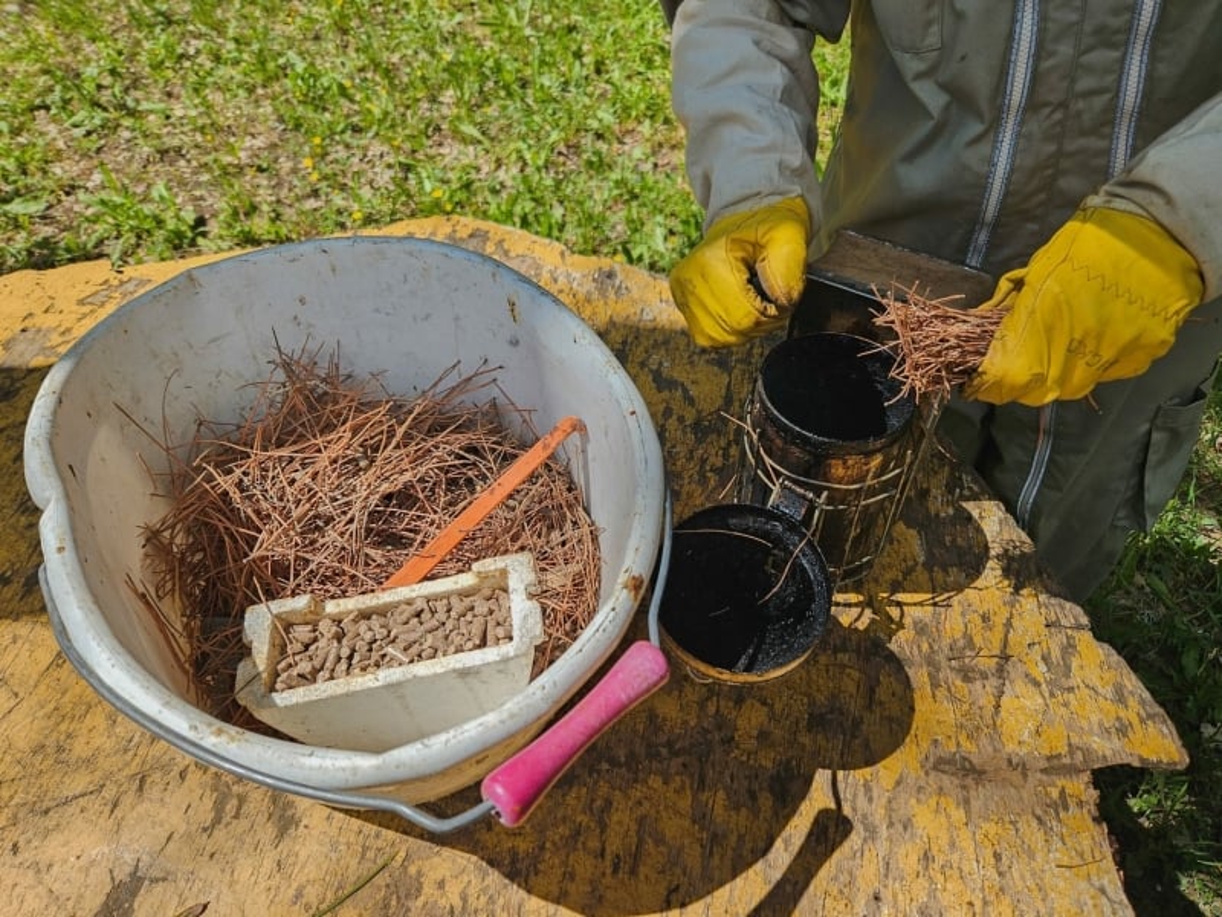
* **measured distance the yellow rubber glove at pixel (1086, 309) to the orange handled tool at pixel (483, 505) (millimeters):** 339
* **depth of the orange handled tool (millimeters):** 635
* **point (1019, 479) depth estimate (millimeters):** 815
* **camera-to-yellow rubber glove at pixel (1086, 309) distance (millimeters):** 579
